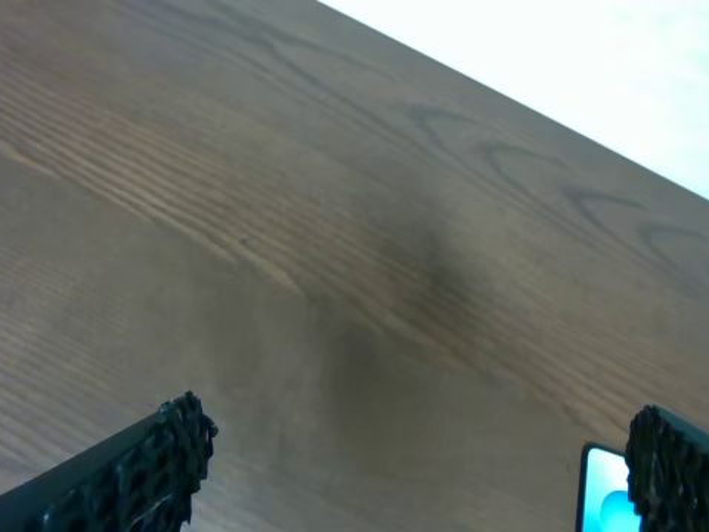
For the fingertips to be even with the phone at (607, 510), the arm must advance 18.6 centimeters.
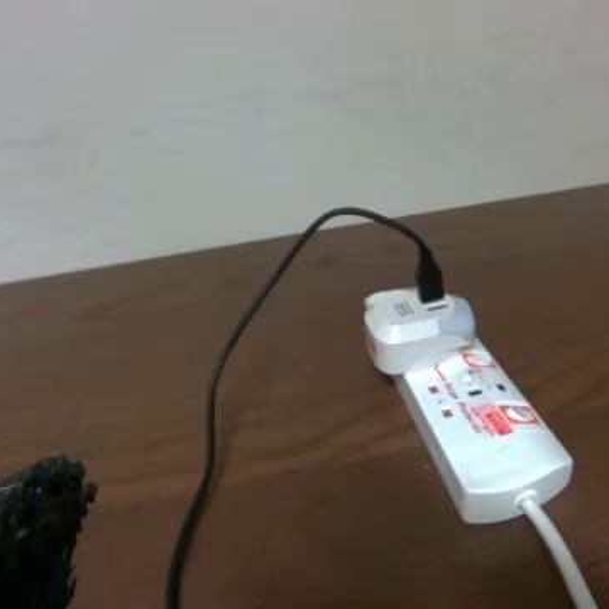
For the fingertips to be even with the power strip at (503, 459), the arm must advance 15.1 centimeters.
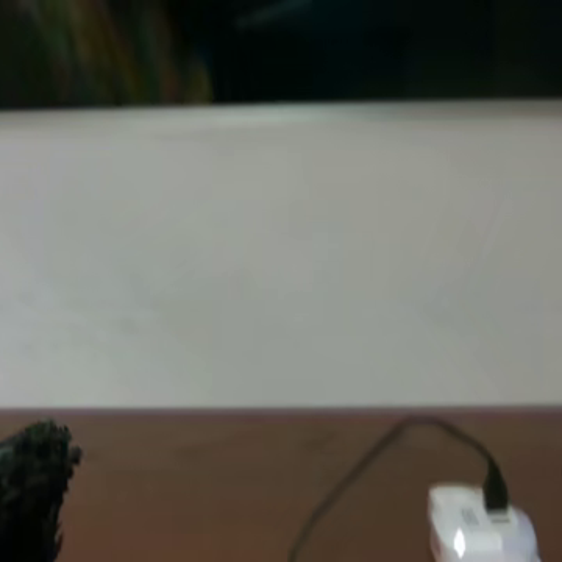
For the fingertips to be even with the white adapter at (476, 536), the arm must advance 17.1 centimeters.
